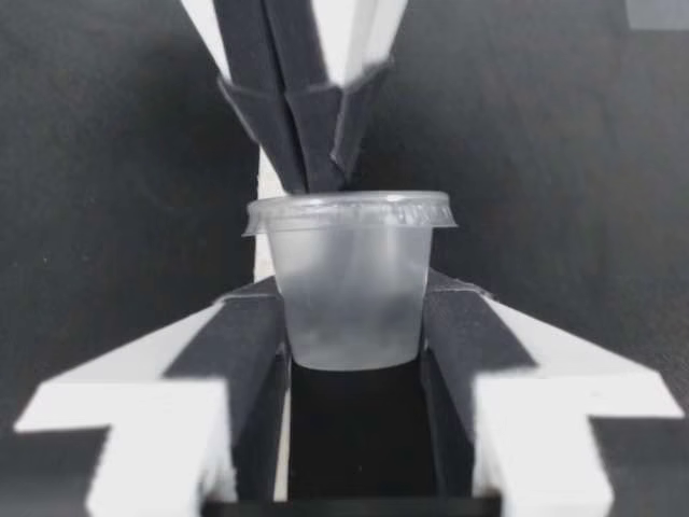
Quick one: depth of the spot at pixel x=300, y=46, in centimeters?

10.1

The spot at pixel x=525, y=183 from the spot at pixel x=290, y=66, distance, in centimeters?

8.2

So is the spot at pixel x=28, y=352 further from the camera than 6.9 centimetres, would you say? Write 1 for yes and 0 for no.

1

